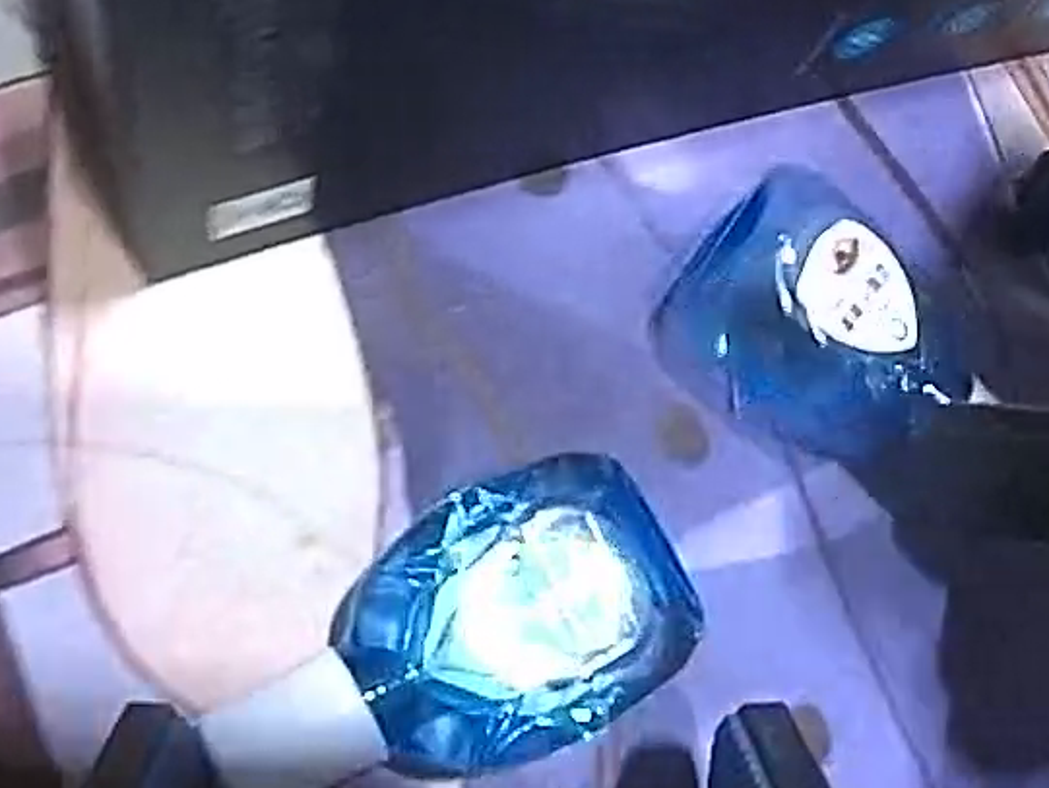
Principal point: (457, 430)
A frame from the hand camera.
What is the 3D position of the blue bottle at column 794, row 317 relative to the camera, given as x, y, z in mm with axes x forward, y left, z up?
(140, -41, 13)
